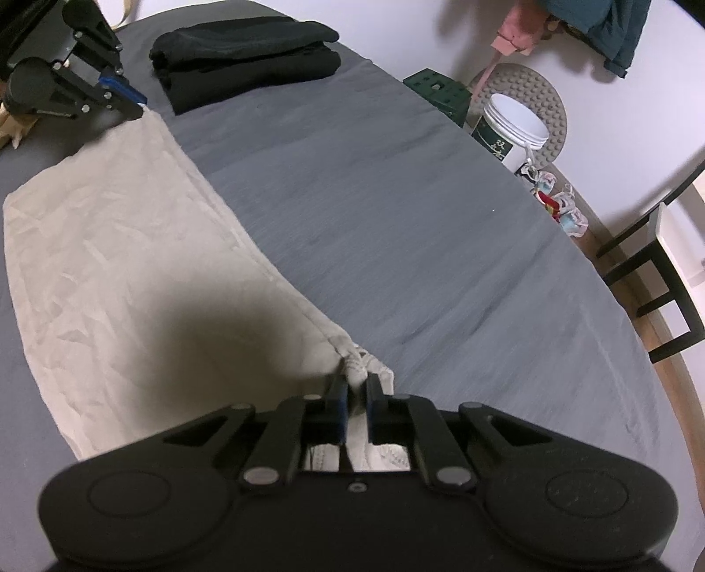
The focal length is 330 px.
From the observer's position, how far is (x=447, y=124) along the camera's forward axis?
31.4cm

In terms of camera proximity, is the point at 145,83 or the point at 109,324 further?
the point at 145,83

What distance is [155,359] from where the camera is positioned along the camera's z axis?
0.151 metres

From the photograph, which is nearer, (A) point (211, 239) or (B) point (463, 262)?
(A) point (211, 239)

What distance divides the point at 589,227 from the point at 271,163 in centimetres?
146.8

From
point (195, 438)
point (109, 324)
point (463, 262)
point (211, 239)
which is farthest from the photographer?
point (463, 262)

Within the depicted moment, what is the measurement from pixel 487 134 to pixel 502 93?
0.465 m

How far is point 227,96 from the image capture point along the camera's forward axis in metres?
0.255

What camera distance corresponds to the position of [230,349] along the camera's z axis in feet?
0.498

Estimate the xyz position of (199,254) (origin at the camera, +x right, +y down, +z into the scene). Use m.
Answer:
(-0.099, -0.031, 0.183)

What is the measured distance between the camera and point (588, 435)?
7.96 inches

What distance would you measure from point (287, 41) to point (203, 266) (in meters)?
0.274

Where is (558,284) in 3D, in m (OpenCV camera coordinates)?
(0.180, -0.017, 0.255)

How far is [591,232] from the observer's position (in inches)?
46.21

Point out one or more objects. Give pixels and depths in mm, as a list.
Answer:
- beige garment (123, 237): 175 mm

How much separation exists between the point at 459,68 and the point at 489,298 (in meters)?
1.482

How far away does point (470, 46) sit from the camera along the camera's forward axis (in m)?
1.044

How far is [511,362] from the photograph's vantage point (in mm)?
212
